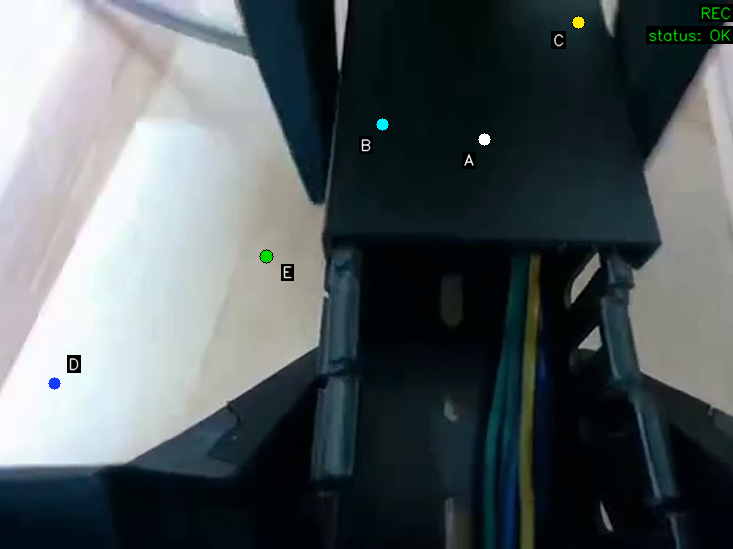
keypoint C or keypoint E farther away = keypoint E
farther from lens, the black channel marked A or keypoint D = keypoint D
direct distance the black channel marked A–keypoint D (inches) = 4.8
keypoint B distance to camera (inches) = 3.6
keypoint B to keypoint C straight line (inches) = 2.0
